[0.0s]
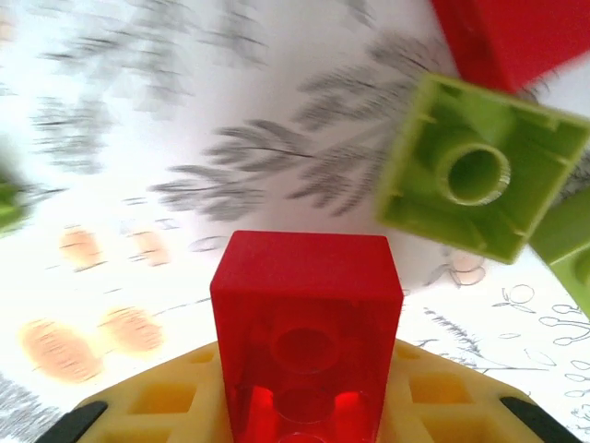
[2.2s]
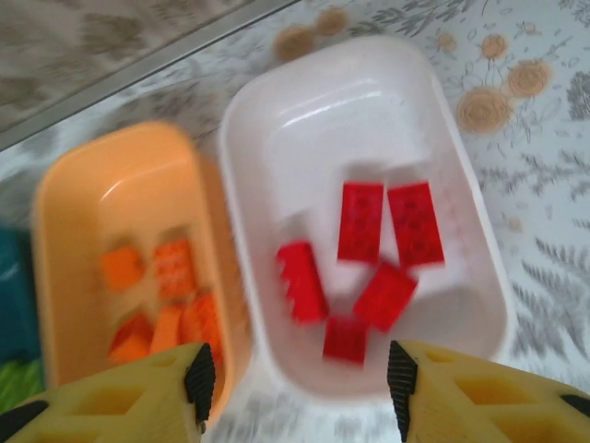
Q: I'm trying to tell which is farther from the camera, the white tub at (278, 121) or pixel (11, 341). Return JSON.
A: {"value": "pixel (11, 341)"}
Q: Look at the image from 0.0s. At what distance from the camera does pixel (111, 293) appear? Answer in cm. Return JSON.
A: {"value_cm": 13.1}
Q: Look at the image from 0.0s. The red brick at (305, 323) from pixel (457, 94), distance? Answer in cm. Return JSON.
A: {"value_cm": 5.4}
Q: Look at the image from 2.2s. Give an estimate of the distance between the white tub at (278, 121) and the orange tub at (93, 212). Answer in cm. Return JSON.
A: {"value_cm": 20.6}
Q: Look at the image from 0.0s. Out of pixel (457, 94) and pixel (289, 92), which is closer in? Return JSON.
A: {"value": "pixel (457, 94)"}
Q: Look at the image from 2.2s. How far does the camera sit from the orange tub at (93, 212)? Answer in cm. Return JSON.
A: {"value_cm": 35.4}
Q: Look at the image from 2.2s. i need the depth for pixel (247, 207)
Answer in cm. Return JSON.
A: {"value_cm": 28.2}
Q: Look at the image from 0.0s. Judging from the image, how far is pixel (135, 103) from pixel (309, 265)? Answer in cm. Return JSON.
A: {"value_cm": 7.2}
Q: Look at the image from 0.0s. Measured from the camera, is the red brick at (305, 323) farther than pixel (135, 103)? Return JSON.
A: {"value": false}
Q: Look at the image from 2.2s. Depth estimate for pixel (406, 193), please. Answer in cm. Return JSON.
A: {"value_cm": 27.3}
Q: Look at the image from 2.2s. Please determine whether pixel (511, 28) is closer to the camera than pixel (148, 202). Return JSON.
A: {"value": true}
